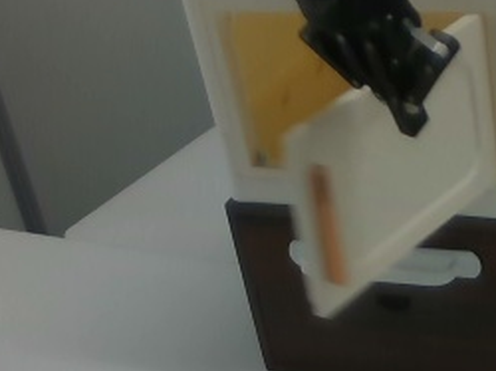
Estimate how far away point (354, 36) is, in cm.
81.3
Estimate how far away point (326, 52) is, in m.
0.851
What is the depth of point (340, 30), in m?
0.770
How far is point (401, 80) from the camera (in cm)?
83.5
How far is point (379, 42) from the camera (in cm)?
79.8
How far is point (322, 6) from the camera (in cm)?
75.6
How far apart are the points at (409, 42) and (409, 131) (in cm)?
10.2
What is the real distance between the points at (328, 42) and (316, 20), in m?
0.079
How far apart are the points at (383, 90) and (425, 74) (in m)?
0.059
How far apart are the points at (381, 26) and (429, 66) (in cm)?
4.0
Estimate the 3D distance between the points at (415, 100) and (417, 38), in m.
0.055
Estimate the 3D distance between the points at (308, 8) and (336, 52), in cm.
8.6
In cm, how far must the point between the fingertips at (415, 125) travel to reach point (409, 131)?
1.3
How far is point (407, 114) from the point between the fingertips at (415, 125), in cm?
2.5
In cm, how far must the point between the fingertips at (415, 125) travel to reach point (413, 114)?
2.7
